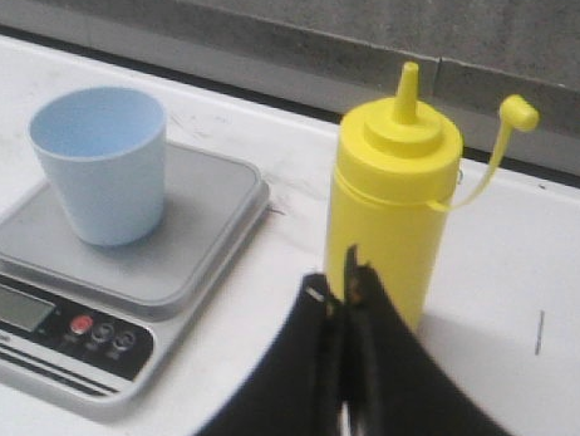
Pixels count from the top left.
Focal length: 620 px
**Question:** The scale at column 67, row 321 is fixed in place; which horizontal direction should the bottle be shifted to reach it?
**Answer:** left

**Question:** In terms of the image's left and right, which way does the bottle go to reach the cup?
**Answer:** left

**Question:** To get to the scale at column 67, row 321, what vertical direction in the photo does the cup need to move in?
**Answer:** down

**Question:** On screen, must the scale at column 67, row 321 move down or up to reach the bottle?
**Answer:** up

